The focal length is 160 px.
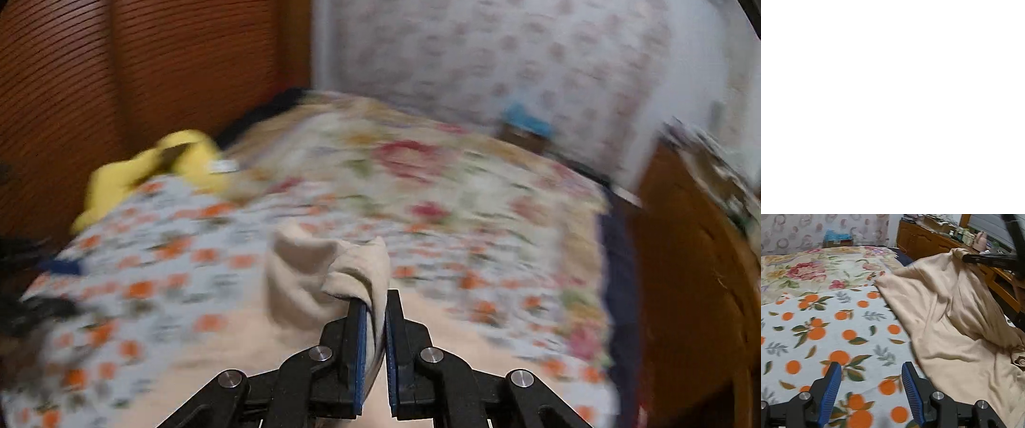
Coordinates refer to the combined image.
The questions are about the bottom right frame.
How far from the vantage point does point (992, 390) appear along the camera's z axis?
0.636 feet

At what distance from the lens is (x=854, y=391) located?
0.528 ft

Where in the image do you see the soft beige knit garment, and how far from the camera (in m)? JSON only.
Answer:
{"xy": [950, 319], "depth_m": 0.284}

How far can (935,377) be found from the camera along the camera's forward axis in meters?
0.197

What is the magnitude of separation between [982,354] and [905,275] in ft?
0.732

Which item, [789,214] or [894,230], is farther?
[894,230]

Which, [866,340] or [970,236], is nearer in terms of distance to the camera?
[866,340]

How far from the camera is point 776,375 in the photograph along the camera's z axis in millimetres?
144

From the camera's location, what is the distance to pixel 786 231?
127.6 centimetres

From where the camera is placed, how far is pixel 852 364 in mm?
186

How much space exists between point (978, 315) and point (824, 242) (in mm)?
1895

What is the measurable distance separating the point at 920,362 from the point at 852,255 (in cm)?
114.1

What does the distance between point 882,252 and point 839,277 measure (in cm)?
60.4

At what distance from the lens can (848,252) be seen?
1.149 meters

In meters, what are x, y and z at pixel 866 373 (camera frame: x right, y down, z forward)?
(-0.032, 0.064, 0.182)

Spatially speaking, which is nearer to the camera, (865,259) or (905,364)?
(905,364)

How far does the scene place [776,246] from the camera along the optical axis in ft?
4.324

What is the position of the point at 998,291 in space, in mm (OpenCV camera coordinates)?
(921, -259, 1108)
